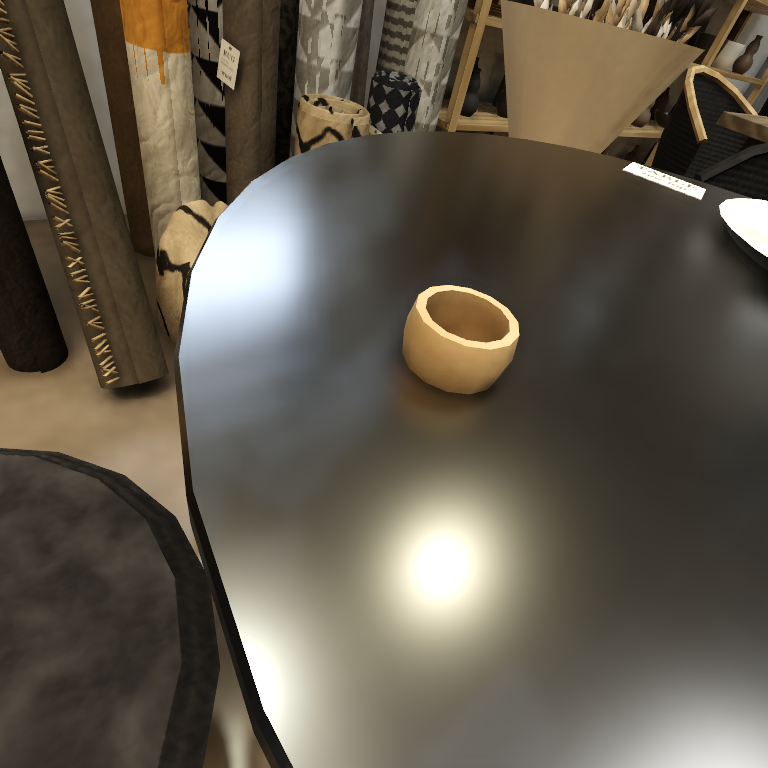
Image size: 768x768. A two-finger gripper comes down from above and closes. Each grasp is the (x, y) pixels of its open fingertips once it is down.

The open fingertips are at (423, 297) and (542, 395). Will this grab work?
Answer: Yes

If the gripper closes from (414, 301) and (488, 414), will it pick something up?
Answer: Yes

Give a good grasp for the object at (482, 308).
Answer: [[383, 323], [531, 380]]

